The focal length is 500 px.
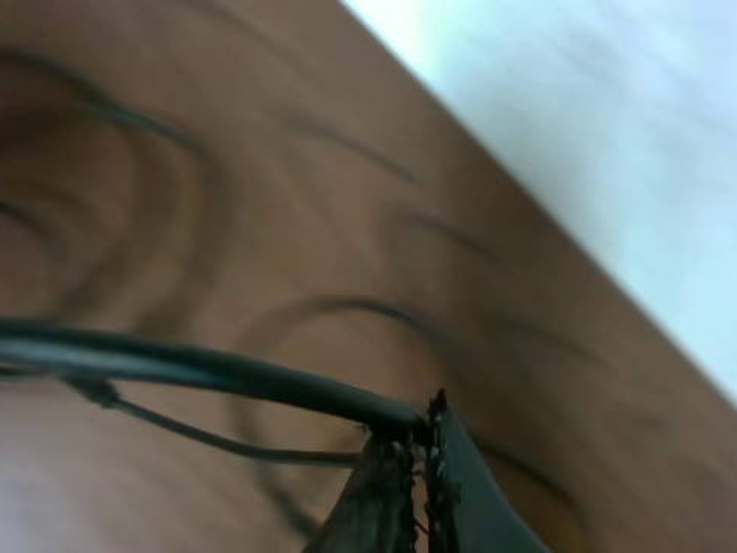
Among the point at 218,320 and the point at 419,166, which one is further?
the point at 419,166

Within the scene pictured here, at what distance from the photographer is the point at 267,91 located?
1.078 feet

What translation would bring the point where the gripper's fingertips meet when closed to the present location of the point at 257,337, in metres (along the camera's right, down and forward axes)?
(-0.071, 0.001, 0.200)

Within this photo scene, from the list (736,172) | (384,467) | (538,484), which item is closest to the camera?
(384,467)

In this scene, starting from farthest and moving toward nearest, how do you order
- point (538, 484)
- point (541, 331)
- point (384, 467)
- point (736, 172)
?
1. point (541, 331)
2. point (538, 484)
3. point (736, 172)
4. point (384, 467)

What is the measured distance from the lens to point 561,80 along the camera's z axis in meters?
0.294

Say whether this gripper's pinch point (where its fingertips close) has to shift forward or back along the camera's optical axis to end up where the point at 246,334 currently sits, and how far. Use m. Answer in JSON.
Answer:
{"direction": "forward", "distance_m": 0.199}

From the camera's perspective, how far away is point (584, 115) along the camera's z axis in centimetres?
30.1

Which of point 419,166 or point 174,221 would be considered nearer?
point 174,221

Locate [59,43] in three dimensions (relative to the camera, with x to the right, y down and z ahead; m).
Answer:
(-0.174, -0.132, 0.292)

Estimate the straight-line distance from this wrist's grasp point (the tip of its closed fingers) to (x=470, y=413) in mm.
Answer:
250

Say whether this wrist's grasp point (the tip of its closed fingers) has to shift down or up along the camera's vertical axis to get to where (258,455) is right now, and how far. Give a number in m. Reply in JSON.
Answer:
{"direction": "down", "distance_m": 0.065}

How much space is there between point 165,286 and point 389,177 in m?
0.159

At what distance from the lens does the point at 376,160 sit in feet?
1.133

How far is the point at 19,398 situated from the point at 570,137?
34.5 centimetres

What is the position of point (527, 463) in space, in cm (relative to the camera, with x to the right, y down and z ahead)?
(11.0, 12.9, 33.6)

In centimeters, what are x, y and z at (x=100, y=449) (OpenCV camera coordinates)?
(-13.4, 8.7, 25.9)

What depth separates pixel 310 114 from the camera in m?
0.335

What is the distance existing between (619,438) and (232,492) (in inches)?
11.03

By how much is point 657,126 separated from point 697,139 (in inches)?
0.88

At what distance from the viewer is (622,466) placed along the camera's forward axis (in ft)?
1.187

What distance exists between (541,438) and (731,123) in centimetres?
22.9

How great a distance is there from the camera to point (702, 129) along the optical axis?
0.261m

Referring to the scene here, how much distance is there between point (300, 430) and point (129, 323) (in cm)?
11.0

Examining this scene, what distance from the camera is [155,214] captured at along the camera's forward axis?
29.1 centimetres

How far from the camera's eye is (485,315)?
0.349 m

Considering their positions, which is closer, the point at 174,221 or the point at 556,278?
the point at 174,221
